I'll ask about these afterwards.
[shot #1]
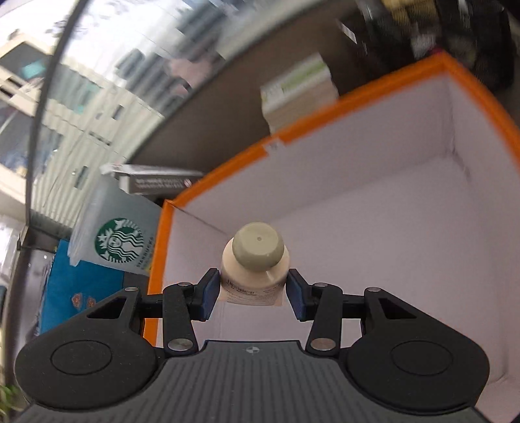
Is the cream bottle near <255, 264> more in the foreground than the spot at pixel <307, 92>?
yes
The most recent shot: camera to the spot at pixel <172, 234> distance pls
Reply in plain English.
The camera sees the spot at pixel <172, 234> at a depth of 24.4 cm.
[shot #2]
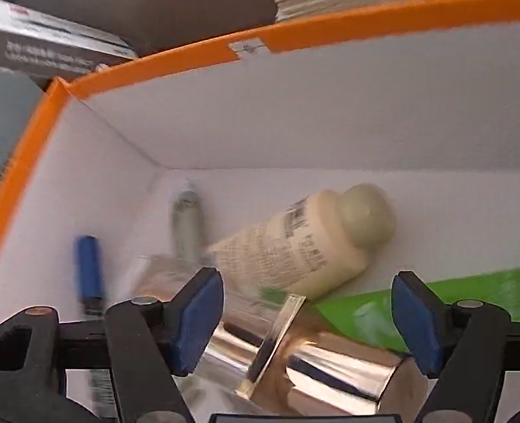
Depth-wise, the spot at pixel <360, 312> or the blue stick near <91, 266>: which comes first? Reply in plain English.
Comparing the spot at pixel <360, 312> and the blue stick near <91, 266>, the smaller distance from the camera belongs to the spot at pixel <360, 312>.
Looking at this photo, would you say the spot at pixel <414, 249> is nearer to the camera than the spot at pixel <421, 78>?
no
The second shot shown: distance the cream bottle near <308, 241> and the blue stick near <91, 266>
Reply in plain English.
Between the cream bottle near <308, 241> and the blue stick near <91, 266>, the distance is 14.2 cm.
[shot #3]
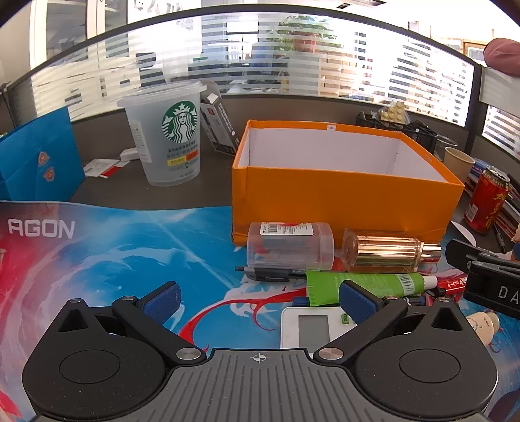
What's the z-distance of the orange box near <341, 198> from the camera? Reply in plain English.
The orange box near <341, 198> has a depth from the camera of 24.9 cm.
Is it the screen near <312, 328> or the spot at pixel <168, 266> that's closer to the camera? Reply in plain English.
Out of the screen near <312, 328> and the spot at pixel <168, 266>, closest to the camera is the screen near <312, 328>.
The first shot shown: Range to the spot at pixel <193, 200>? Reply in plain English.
The range from the camera to the spot at pixel <193, 200> is 25.1 cm.
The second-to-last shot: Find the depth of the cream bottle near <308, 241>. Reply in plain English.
The cream bottle near <308, 241> has a depth from the camera of 19.4 cm.
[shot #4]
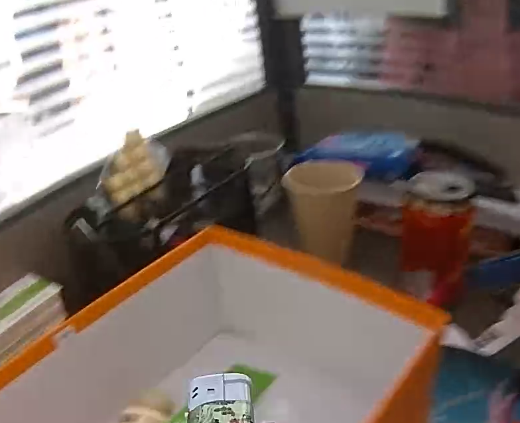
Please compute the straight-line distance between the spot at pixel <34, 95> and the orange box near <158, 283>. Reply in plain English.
As the crow flies, the spot at pixel <34, 95> to the orange box near <158, 283> is 21.4 cm.
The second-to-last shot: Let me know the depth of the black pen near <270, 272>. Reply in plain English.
The depth of the black pen near <270, 272> is 23.5 cm.
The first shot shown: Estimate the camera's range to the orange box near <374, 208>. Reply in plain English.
As far as I can tell, the orange box near <374, 208> is 19.8 cm from the camera.
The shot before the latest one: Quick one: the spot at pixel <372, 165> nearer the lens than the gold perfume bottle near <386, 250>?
no
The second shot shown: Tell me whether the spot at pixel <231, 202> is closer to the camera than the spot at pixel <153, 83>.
no
